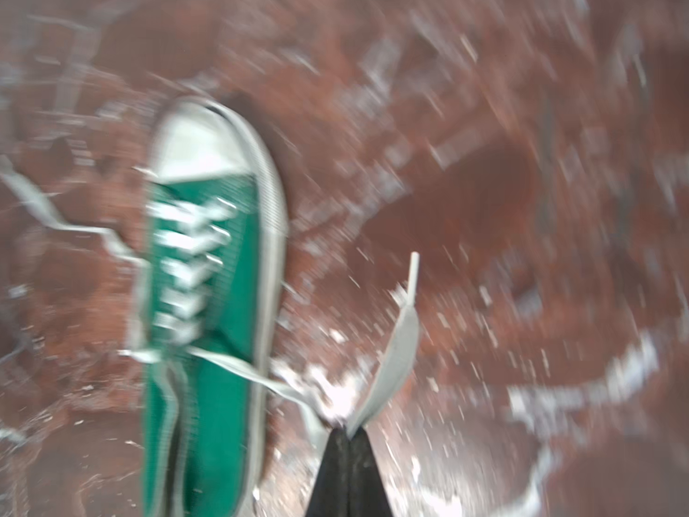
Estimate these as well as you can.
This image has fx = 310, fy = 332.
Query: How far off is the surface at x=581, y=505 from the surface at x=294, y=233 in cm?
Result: ~23.3 centimeters
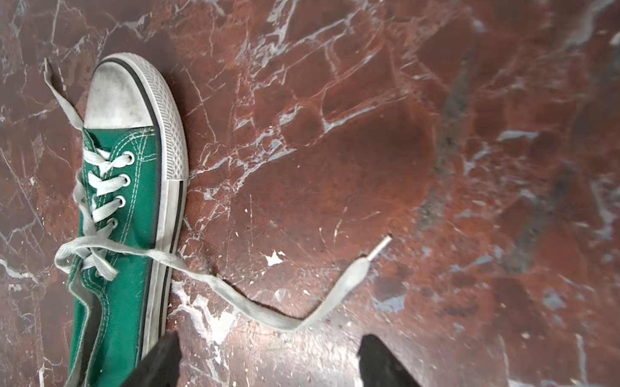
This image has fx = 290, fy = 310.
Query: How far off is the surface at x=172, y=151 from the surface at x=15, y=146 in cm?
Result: ~29.2 centimeters
